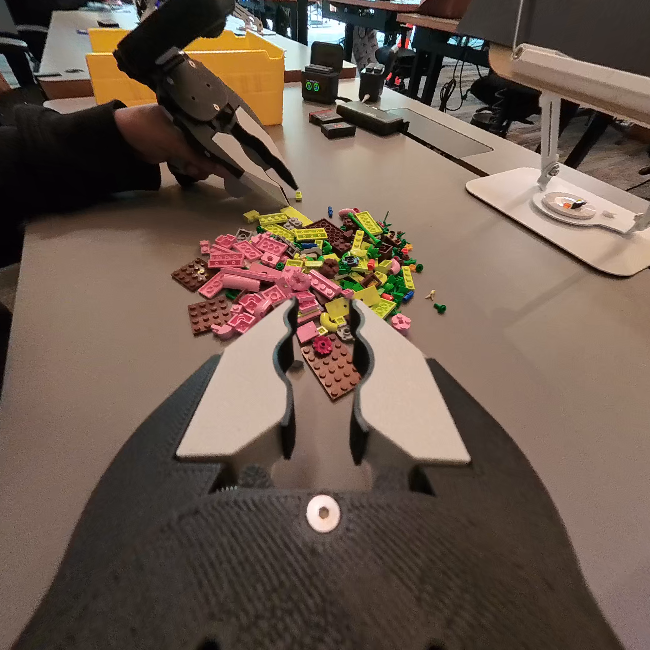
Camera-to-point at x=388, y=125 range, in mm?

494

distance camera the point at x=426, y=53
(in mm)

2001

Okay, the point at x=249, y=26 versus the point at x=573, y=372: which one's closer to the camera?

point at x=573, y=372

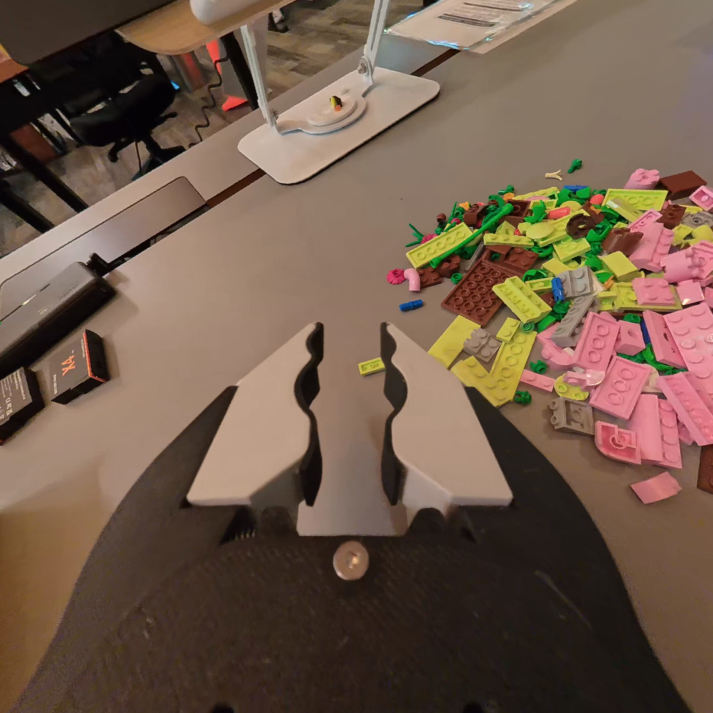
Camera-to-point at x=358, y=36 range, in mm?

2526

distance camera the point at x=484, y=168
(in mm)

266

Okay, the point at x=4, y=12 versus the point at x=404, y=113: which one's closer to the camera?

point at x=4, y=12

